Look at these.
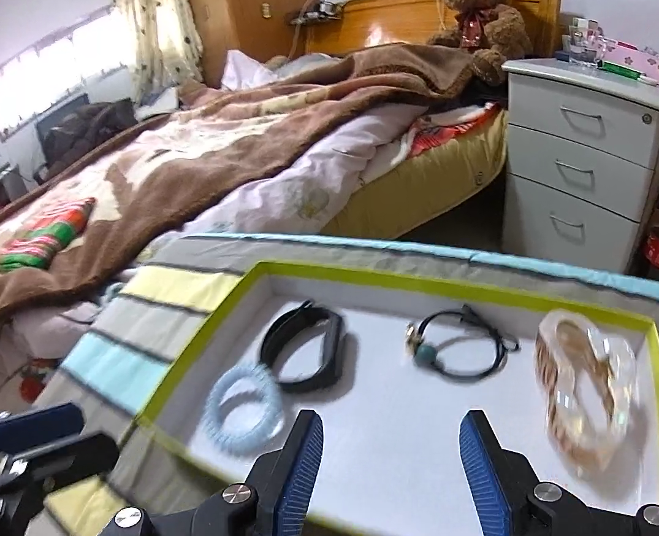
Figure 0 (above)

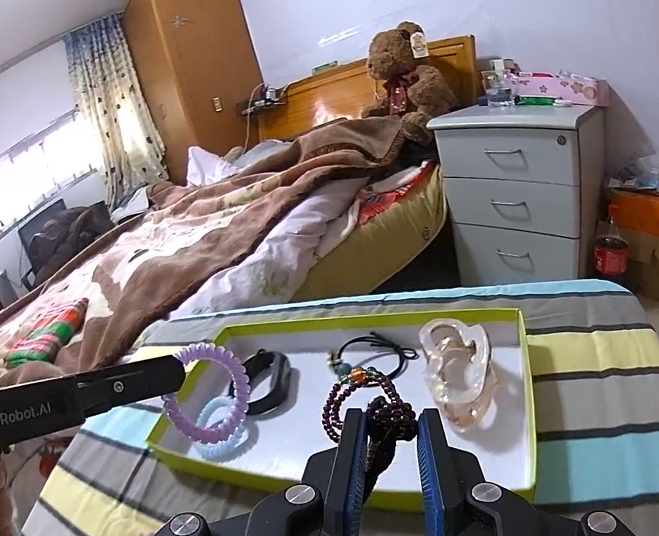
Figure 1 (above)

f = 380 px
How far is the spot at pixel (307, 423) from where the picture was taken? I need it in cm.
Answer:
27
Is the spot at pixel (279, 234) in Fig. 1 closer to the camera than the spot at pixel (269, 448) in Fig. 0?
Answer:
No
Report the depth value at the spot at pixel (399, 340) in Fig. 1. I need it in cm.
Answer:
30
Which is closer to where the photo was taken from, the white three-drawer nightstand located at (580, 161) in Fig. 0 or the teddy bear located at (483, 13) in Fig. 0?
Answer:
white three-drawer nightstand
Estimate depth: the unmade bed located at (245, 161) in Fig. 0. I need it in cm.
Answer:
79
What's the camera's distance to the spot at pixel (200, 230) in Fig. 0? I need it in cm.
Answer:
56
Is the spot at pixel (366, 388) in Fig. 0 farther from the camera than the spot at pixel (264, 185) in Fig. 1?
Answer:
No
